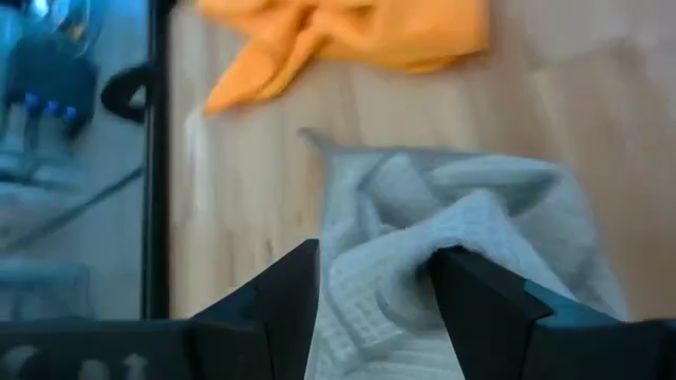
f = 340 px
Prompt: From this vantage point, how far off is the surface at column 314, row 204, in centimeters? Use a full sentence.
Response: The distance between the lens and the surface at column 314, row 204 is 25.4 cm.

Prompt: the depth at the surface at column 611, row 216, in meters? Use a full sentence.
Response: Seen from the camera, the surface at column 611, row 216 lies at a depth of 0.155 m.

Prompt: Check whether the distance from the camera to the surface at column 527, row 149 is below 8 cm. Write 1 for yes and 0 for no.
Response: 0

